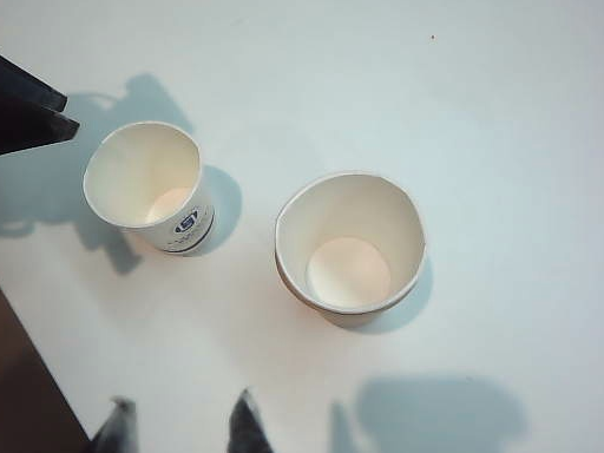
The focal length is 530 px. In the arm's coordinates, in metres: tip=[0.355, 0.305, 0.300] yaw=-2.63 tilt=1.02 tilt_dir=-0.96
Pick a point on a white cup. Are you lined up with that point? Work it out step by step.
White cup: pixel (144, 183)
Spot straight below the gripper: (295, 448)
Error right in the image ≈ -0.099 m
Error up in the image ≈ 0.167 m
Image right, in the arm's axes = (cos(yaw), sin(yaw)) = (cos(-2.63), sin(-2.63)) = (-0.872, -0.490)
Image up, in the arm's axes = (-sin(yaw), cos(yaw)) = (0.490, -0.872)
Move = error right · image right + error up · image up = -0.099 · (-0.872, -0.490) + 0.167 · (0.490, -0.872) = (0.168, -0.097) m
Target = tip + move = (0.355, 0.305) + (0.168, -0.097) = (0.523, 0.208) m
Length of the move = √(0.168² + (-0.097)²) = 0.194 m
Lined up (within 0.02 m)? 0.194 ≥ 0.02, so no
